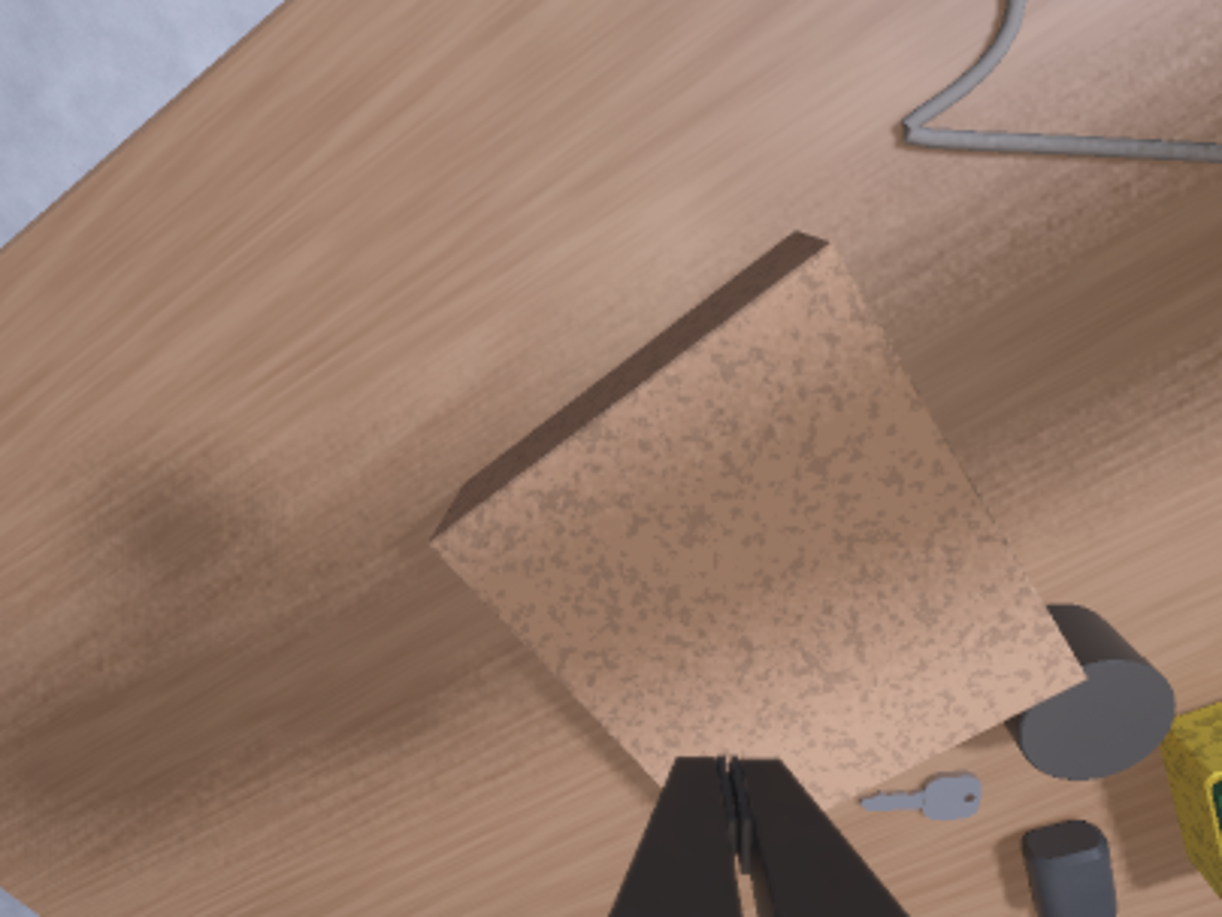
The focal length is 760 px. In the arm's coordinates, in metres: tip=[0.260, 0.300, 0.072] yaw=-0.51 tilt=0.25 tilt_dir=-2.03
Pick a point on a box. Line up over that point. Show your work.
Box: at (760, 546)
Going straight down, the gripper lands at: (696, 543)
Gap right in the picture ≈ 0.015 m
Gap up in the picture ≈ -0.001 m
Picture right, in the arm's axes = (cos(yaw), sin(yaw)) = (cos(-0.51), sin(-0.51)) = (0.873, -0.488)
Picture up, in the arm's axes = (-sin(yaw), cos(yaw)) = (0.488, 0.873)
Move = gap right × picture right + gap up × picture up = 0.015 × (0.873, -0.488) + (-0.001) × (0.488, 0.873) = (0.013, -0.008) m
New position = tip + move = (0.260, 0.300) + (0.013, -0.008) = (0.273, 0.292) m
Length of the move = √(0.013² + (-0.008)²) = 0.015 m
Lined up already (within 0.02 m)? 0.015 < 0.02, so yes
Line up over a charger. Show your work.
Charger: at (1069, 876)
Going straight down, the gripper lands at: (696, 543)
Gap right in the picture ≈ 0.136 m
Gap up in the picture ≈ -0.144 m
Picture right, in the arm's axes = (cos(yaw), sin(yaw)) = (cos(-0.51), sin(-0.51)) = (0.873, -0.488)
Picture up, in the arm's axes = (-sin(yaw), cos(yaw)) = (0.488, 0.873)
Move = gap right × picture right + gap up × picture up = 0.136 × (0.873, -0.488) + (-0.144) × (0.488, 0.873) = (0.048, -0.192) m
New position = tip + move = (0.260, 0.300) + (0.048, -0.192) = (0.308, 0.108) m
Length of the move = √(0.048² + (-0.192)²) = 0.198 m
Lined up already (within 0.02 m)? 0.198 ≥ 0.02, so no
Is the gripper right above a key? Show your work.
Key: at (933, 797)
Going straight down, the gripper lands at: (696, 543)
Gap right in the picture ≈ 0.090 m
Gap up in the picture ≈ -0.122 m
Picture right, in the arm's axes = (cos(yaw), sin(yaw)) = (cos(-0.51), sin(-0.51)) = (0.873, -0.488)
Picture up, in the arm's axes = (-sin(yaw), cos(yaw)) = (0.488, 0.873)
Move = gap right × picture right + gap up × picture up = 0.090 × (0.873, -0.488) + (-0.122) × (0.488, 0.873) = (0.019, -0.150) m
New position = tip + move = (0.260, 0.300) + (0.019, -0.150) = (0.279, 0.150) m
Length of the move = √(0.019² + (-0.150)²) = 0.151 m
Lined up (within 0.02 m)? 0.151 ≥ 0.02, so no
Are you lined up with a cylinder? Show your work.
Cylinder: at (1099, 706)
Going straight down, the gripper lands at: (696, 543)
Gap right in the picture ≈ 0.117 m
Gap up in the picture ≈ -0.057 m
Picture right, in the arm's axes = (cos(yaw), sin(yaw)) = (cos(-0.51), sin(-0.51)) = (0.873, -0.488)
Picture up, in the arm's axes = (-sin(yaw), cos(yaw)) = (0.488, 0.873)
Move = gap right × picture right + gap up × picture up = 0.117 × (0.873, -0.488) + (-0.057) × (0.488, 0.873) = (0.074, -0.107) m
New position = tip + move = (0.260, 0.300) + (0.074, -0.107) = (0.334, 0.193) m
Length of the move = √(0.074² + (-0.107)²) = 0.130 m
Lined up (within 0.02 m)? 0.130 ≥ 0.02, so no
